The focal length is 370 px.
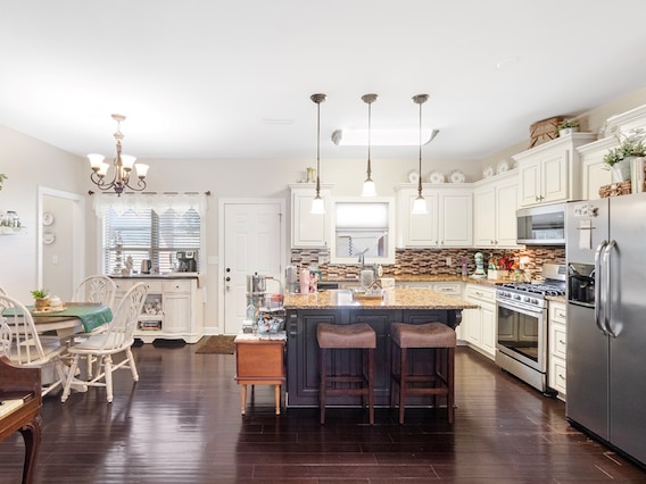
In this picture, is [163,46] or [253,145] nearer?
[163,46]

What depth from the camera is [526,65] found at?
2598mm

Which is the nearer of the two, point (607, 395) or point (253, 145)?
point (607, 395)

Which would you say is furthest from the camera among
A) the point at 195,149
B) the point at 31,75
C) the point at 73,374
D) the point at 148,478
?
the point at 195,149

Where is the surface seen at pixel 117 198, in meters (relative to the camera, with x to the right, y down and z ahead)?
(-2.98, -0.64, 5.39)

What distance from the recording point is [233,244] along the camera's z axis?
548 cm

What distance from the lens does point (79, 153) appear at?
5.19m

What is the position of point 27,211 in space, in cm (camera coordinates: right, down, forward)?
(-337, -34, 426)

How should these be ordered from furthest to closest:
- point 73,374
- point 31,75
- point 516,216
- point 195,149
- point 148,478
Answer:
1. point 195,149
2. point 516,216
3. point 73,374
4. point 31,75
5. point 148,478

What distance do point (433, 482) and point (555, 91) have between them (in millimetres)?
3063

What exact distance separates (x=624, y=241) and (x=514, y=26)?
57.9 inches

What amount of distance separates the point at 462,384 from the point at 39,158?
17.8 feet

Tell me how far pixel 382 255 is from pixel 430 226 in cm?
78

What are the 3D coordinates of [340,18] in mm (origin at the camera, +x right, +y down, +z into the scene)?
(99, -1256, 2073)

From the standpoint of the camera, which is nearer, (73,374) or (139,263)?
(73,374)

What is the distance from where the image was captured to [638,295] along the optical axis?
2178 millimetres

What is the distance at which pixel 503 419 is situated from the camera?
2878mm

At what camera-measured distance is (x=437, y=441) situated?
2579 millimetres

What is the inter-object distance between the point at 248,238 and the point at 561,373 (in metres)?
4.10

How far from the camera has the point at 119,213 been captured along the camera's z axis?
5467 millimetres

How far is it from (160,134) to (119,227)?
202cm

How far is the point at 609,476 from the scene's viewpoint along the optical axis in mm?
2167

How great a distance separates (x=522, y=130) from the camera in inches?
161
